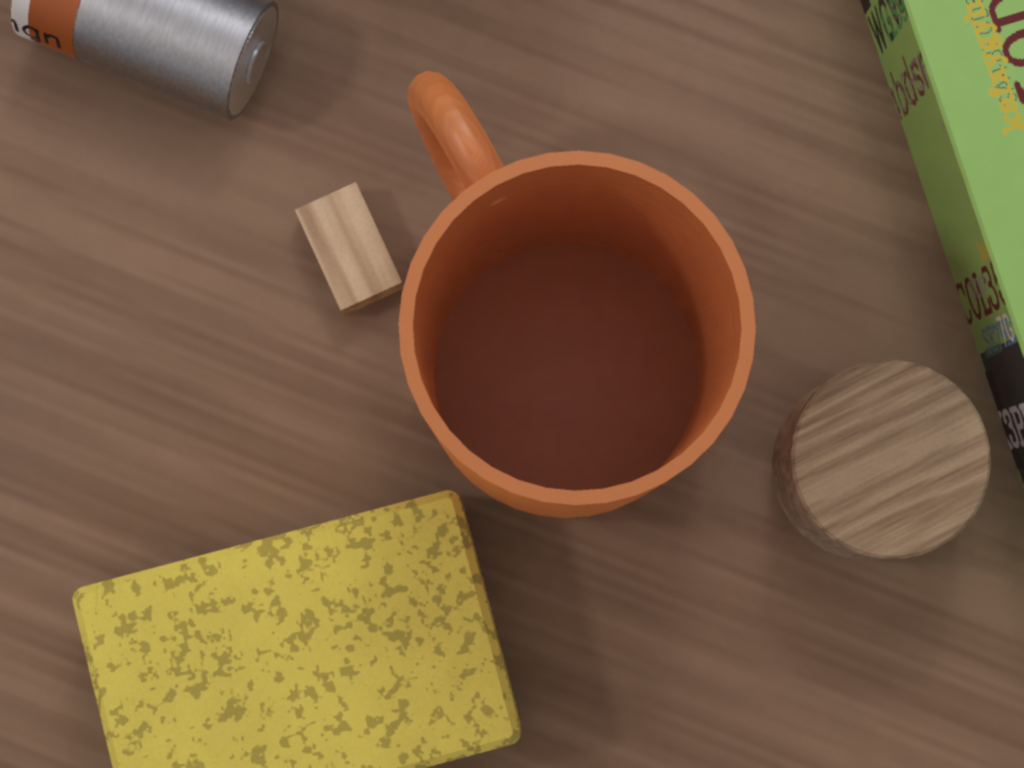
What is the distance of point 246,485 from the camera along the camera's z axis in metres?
0.511

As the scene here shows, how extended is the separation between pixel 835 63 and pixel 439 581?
177 mm

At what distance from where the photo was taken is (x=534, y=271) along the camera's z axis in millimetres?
512

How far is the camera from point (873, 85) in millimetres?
521

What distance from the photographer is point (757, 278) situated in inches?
20.31

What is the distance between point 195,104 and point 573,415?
127 mm

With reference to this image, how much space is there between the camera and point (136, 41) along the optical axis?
492 mm

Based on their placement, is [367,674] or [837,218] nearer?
[367,674]

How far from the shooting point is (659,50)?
1.712ft

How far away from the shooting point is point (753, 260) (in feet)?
1.694

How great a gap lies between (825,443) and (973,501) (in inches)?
1.52

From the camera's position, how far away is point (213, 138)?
20.48 inches

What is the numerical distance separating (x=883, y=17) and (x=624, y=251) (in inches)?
3.58

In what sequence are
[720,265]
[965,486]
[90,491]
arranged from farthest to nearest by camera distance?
[90,491]
[965,486]
[720,265]

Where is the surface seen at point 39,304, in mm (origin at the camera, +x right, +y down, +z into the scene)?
(-126, -21, 516)

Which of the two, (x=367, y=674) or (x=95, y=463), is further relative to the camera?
(x=95, y=463)

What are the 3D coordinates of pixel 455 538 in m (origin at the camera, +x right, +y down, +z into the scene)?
(-0.014, 0.038, 0.477)
